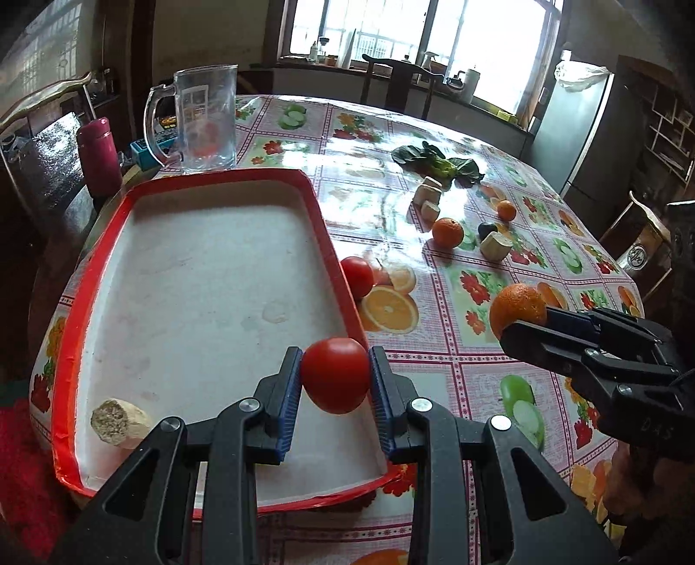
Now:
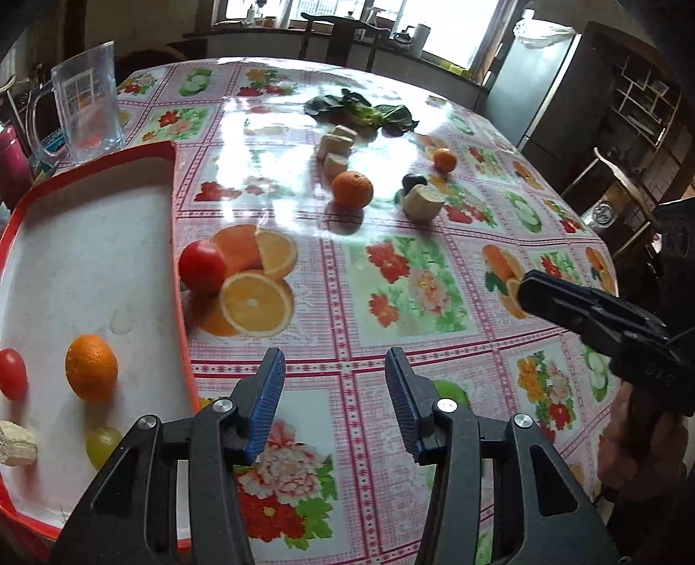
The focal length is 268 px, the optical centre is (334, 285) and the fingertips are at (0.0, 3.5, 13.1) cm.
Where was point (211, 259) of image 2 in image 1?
[366, 272]
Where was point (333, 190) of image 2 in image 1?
[433, 231]
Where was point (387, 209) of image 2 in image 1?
[468, 249]
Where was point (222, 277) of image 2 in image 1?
[370, 287]
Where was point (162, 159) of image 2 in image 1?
[286, 184]
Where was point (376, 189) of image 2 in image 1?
[464, 234]
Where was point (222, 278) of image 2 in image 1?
[369, 288]
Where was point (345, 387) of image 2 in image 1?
[455, 373]
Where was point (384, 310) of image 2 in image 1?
[476, 323]
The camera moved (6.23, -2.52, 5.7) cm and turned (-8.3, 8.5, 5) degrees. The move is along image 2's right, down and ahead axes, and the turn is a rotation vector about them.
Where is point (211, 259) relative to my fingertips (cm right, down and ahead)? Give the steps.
Match in image 1: (366, 272)
Lens distortion: too large to triangulate
Depth ~ 14.1 cm
Right of the camera ~ -7.0 cm
Down from the camera ~ -1.5 cm
From the fingertips = (right, down, depth) - fingertips = (-7.0, -1.5, 14.1) - (0.0, 3.5, 13.1) = (-7.0, -5.0, 1.0) cm
Between the fingers? no
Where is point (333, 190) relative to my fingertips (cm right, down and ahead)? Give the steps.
Match in image 1: (433, 231)
Lens distortion: too large to triangulate
Depth ~ 21.6 cm
Right of the camera ~ -0.1 cm
Down from the camera ~ -8.0 cm
From the fingertips = (right, down, depth) - fingertips = (-0.1, -8.0, 21.6) - (0.0, 3.5, 13.1) = (-0.1, -11.5, 8.5) cm
Between the fingers? no
